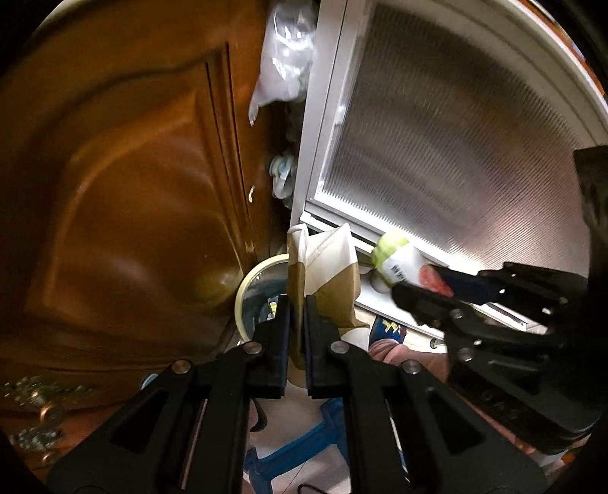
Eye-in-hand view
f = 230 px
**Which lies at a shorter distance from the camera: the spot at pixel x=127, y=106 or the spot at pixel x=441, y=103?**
the spot at pixel x=127, y=106

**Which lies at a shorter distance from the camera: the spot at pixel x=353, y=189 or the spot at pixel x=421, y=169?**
the spot at pixel x=421, y=169

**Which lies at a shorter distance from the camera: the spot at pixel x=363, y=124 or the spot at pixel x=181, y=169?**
the spot at pixel x=181, y=169

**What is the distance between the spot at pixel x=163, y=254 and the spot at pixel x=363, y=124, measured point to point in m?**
roughly 0.212 meters

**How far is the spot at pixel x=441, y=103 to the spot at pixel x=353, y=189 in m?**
roughly 0.149 meters

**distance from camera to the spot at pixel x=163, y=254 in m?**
roughly 0.180 meters

